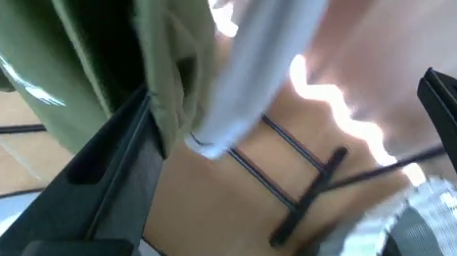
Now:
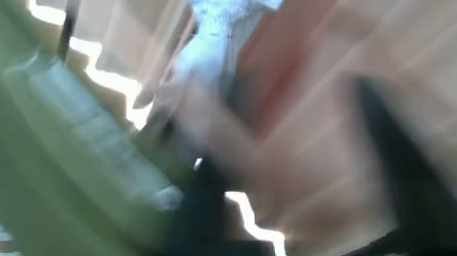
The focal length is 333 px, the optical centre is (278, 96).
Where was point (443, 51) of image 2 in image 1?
out of view
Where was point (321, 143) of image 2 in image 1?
[429, 21]
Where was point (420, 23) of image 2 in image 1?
out of view
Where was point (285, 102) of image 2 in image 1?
out of view
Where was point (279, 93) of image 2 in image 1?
out of view
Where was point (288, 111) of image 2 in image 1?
out of view
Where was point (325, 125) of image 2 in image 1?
out of view
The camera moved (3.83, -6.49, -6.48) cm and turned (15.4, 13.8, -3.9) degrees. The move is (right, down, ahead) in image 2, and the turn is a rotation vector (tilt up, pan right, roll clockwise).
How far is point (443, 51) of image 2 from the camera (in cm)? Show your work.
Same point in image 1: out of view, so can't triangulate
Estimated depth ≈ 61.0 cm
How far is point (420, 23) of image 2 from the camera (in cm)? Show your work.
Same point in image 1: out of view, so can't triangulate
Estimated depth ≈ 60.7 cm
